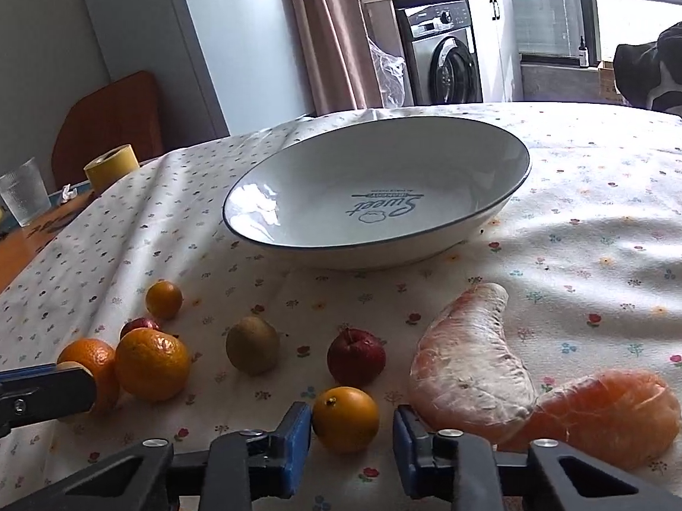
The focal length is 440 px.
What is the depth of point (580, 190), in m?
0.285
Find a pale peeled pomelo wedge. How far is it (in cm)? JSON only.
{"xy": [468, 373], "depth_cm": 15.3}
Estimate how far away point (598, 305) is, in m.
0.194
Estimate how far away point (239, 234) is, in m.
0.249
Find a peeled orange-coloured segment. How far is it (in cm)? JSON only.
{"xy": [601, 415], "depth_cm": 13.3}
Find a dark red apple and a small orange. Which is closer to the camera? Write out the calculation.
Dark red apple: pixel (357, 356), depth ≈ 18.7 cm
Small orange: pixel (345, 419), depth ≈ 16.0 cm
Comparison: 16.0 < 18.7
Closer: small orange
